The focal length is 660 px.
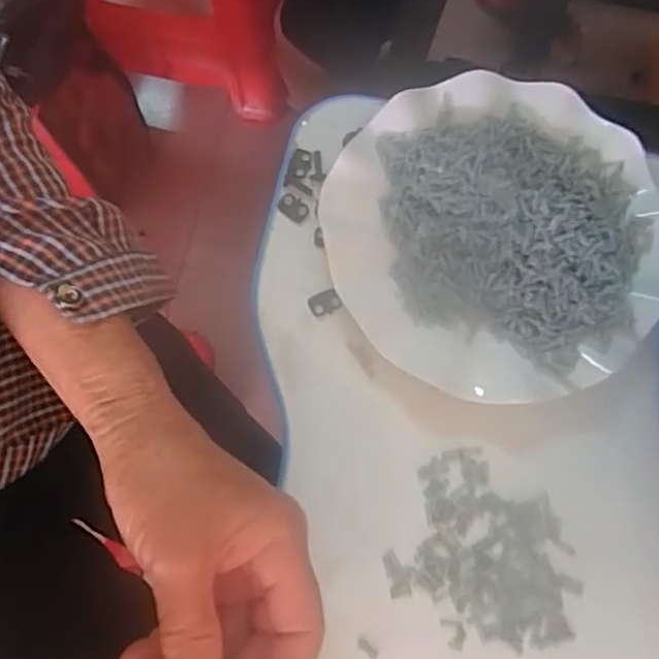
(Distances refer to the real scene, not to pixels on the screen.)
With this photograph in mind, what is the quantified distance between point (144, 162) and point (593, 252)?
866 millimetres

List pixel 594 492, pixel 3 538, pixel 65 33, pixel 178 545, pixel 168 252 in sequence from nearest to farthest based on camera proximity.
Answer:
pixel 178 545
pixel 594 492
pixel 3 538
pixel 65 33
pixel 168 252

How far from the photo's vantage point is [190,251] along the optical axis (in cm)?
103.5

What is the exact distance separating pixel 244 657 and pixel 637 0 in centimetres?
51.7

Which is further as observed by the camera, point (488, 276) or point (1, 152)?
point (488, 276)

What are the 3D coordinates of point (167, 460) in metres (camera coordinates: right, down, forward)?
(-0.067, 0.054, 0.271)

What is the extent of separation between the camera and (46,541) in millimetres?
475

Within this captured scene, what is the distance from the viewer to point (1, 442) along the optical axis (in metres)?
0.364

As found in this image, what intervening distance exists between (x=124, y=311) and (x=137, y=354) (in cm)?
2.9

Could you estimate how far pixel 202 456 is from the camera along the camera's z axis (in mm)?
279

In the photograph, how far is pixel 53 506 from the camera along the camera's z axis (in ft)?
1.586

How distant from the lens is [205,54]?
92.4 cm

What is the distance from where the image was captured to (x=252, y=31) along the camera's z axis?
2.677 feet

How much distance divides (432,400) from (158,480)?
0.540ft

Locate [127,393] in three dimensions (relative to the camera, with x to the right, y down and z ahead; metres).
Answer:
(-0.091, 0.028, 0.290)

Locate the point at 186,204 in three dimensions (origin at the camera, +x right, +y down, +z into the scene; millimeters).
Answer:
(-238, -209, 1064)

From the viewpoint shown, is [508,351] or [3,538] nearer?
[508,351]

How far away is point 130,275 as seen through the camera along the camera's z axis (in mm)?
332

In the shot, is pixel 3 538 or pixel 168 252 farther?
pixel 168 252

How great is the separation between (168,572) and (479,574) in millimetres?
170

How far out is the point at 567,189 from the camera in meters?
0.371

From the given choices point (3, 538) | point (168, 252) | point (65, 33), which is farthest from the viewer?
point (168, 252)

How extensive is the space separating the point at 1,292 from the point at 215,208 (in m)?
0.775
